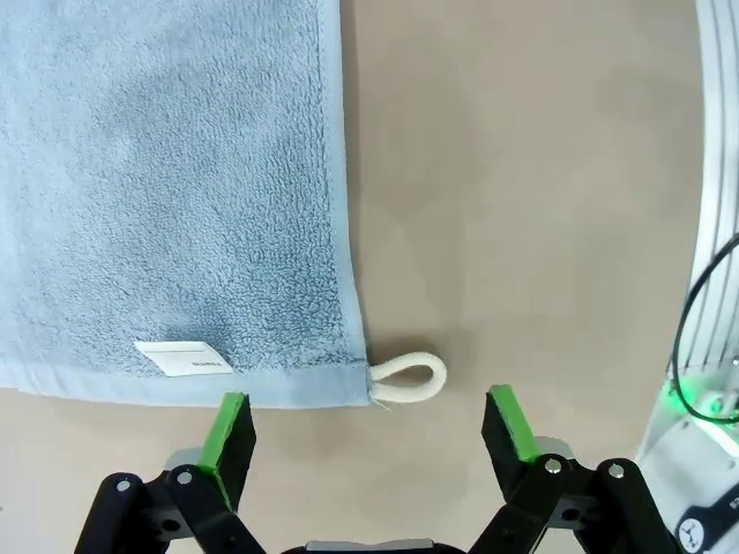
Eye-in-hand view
what depth is the surface at x=102, y=231 at
around 0.148 metres

What is the distance between the camera and the surface at x=24, y=412?
around 0.182 metres

What distance is the surface at x=378, y=347 from the camera at?
around 0.166 metres

closer to camera: the surface at x=203, y=330 or the surface at x=663, y=484?
the surface at x=203, y=330

Distance of the surface at x=349, y=214 from the lens?
around 0.148 metres

Give the 3D distance separating the surface at x=349, y=214 and the surface at x=203, y=330.
around 0.076 metres

